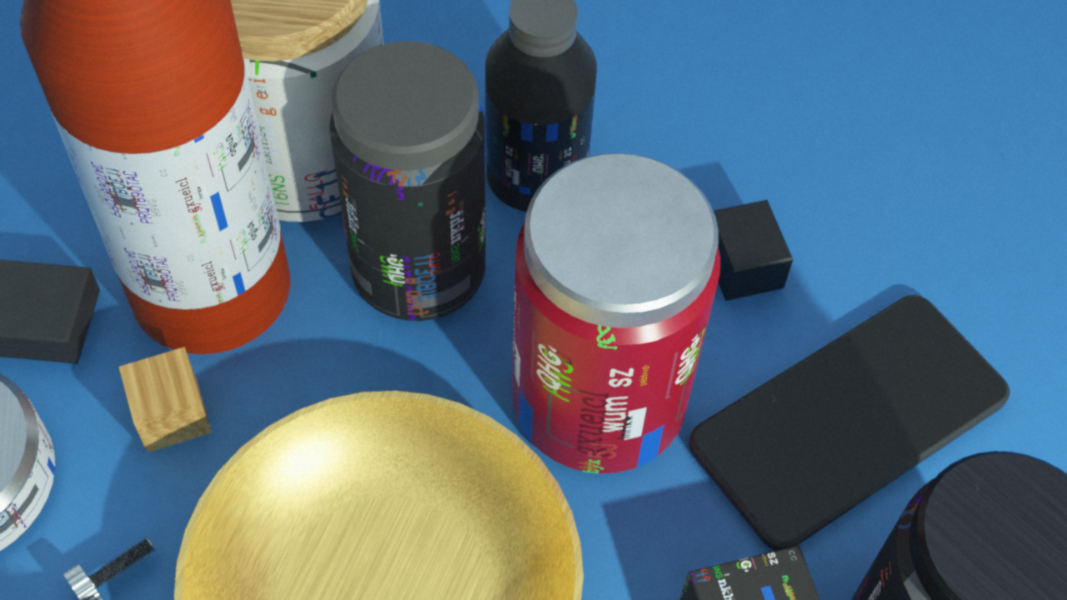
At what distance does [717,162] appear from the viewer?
0.732 meters

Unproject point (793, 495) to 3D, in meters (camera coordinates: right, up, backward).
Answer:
(0.113, -0.085, -0.625)

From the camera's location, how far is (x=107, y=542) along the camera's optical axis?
61.5cm

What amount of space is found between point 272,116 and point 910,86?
342 millimetres

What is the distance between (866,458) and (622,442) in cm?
11.4

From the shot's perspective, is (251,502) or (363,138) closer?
(363,138)

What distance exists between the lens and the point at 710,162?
731 millimetres

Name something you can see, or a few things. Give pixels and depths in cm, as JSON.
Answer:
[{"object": "block", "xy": [165, 399], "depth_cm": 61.9}, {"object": "bottle", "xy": [537, 98], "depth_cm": 64.2}]

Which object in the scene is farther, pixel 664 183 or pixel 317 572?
pixel 317 572

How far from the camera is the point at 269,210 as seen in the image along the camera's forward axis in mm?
625

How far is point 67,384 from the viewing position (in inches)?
25.78

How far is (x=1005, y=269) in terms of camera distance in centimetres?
70.1

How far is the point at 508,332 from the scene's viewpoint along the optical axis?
0.675 m

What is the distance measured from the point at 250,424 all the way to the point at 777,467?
23.5 centimetres

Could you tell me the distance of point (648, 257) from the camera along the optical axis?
1.749ft

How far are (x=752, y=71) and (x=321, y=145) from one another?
0.245 metres

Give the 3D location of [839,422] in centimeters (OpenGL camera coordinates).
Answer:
(13.7, -5.5, -64.5)

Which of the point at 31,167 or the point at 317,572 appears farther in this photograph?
the point at 31,167
